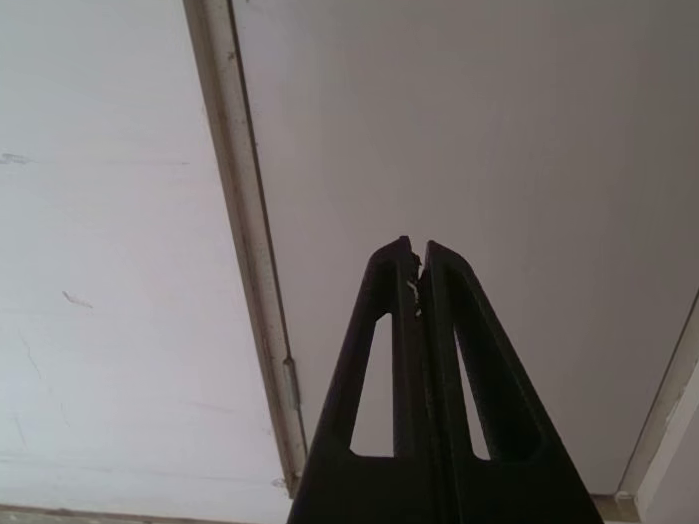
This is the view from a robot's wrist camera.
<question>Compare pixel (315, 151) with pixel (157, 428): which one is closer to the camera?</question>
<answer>Pixel (315, 151), I think.</answer>
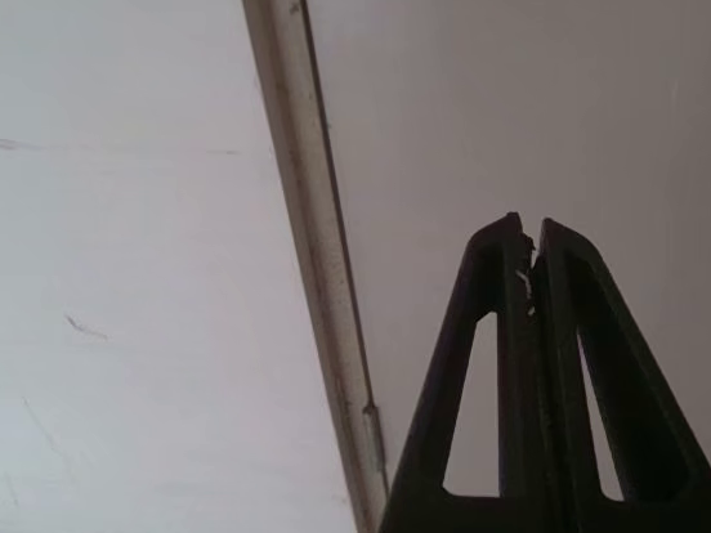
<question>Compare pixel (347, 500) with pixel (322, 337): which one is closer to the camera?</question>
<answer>Pixel (322, 337), I think.</answer>
